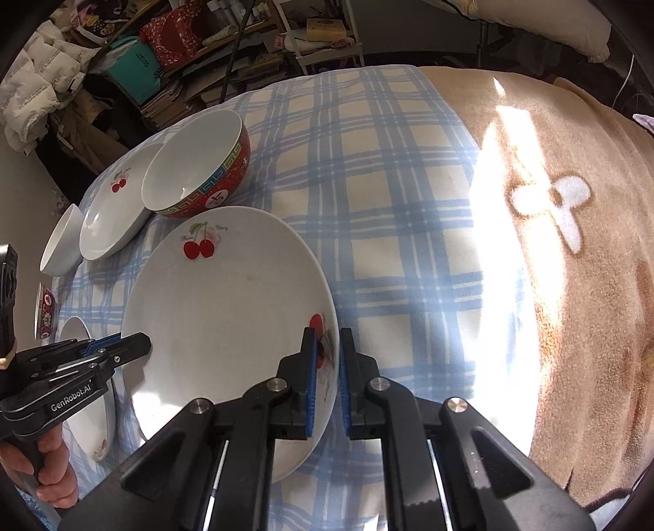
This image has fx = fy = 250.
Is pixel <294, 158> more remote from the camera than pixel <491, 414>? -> yes
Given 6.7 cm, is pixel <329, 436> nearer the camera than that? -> no
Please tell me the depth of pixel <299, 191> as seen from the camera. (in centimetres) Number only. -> 17.9
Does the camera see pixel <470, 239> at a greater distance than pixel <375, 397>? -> yes
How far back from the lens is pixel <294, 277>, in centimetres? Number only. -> 14.4
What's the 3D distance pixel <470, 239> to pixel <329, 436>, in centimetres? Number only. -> 14.1
